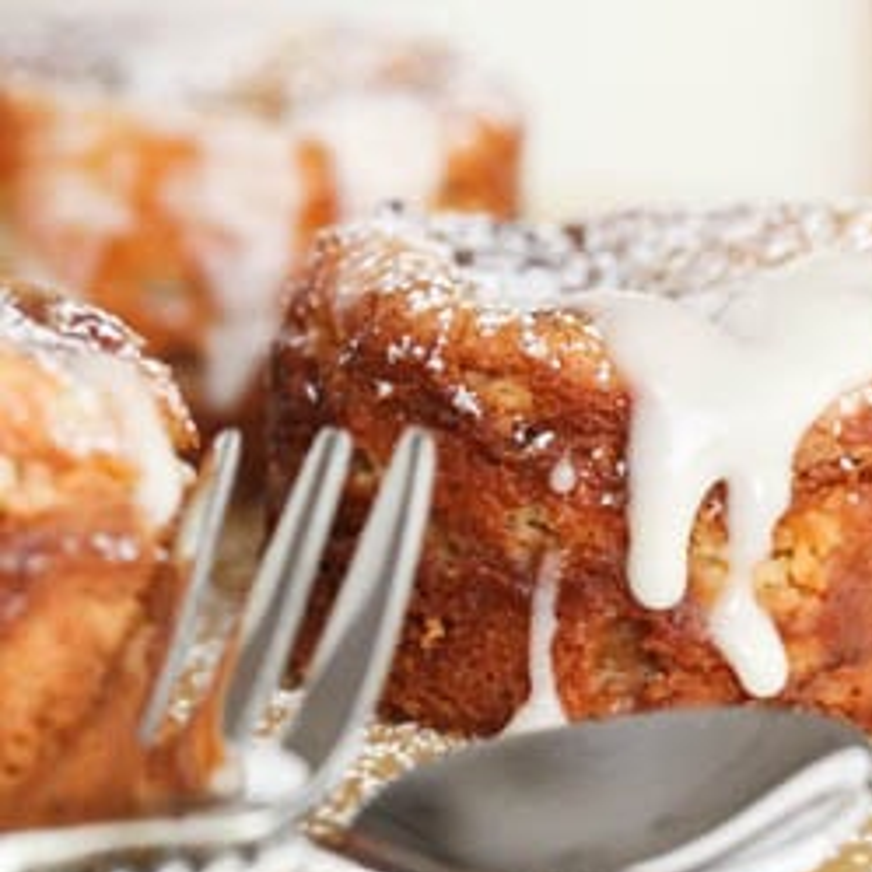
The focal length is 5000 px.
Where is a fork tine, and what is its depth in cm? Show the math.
Pixel: (365, 618)
Edge pixels: (306, 793), (425, 432)
Span in the image = √((425 − 306)² + (793 − 432)²) = 380 px
Physical span ≈ 3.1 cm
Distance from the camera = focal length × physical span / span in the image = 5000 × 3.1 / 380 = 40.8 cm
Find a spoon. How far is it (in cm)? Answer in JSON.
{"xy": [607, 821], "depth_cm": 39.9}
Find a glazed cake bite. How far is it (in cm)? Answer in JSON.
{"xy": [663, 457], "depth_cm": 43.7}
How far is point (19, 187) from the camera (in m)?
0.537
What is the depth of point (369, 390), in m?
0.452
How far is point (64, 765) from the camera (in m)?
0.408
